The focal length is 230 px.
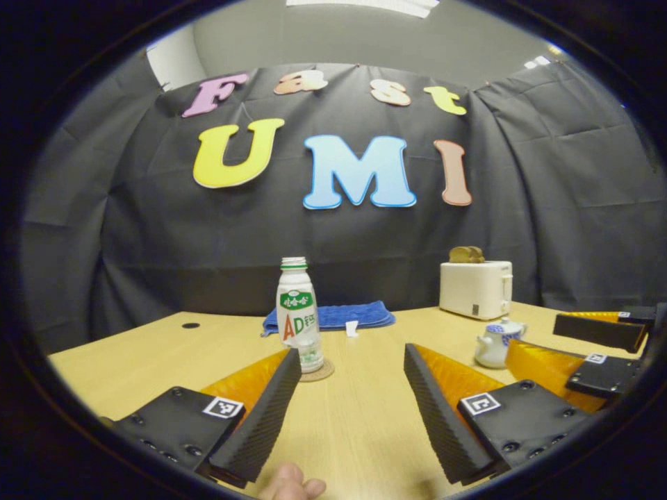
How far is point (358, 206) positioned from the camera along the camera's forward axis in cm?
69.4

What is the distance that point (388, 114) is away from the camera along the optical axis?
731 millimetres

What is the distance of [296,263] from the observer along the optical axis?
1.133 feet

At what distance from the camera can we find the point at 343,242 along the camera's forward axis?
68.9 centimetres

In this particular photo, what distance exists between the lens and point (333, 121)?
2.352 feet

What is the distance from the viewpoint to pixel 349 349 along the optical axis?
41.7 cm

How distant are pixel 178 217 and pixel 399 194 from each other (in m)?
0.786

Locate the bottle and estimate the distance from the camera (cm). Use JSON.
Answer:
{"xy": [299, 321], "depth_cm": 31.8}

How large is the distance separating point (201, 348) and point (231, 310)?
278 mm

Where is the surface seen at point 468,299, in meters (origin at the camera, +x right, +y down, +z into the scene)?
(0.366, 0.153, 0.510)

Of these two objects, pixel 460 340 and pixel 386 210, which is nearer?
pixel 460 340

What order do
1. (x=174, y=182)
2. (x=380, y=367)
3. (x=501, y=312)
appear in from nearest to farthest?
(x=380, y=367) → (x=501, y=312) → (x=174, y=182)

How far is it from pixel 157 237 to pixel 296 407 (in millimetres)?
782

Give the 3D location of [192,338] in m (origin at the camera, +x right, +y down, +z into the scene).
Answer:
(-0.365, 0.253, 0.444)

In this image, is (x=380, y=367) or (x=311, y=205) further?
(x=311, y=205)

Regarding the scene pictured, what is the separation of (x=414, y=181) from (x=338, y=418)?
30.41 inches

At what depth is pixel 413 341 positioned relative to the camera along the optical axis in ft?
1.376

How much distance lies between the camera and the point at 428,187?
714 mm
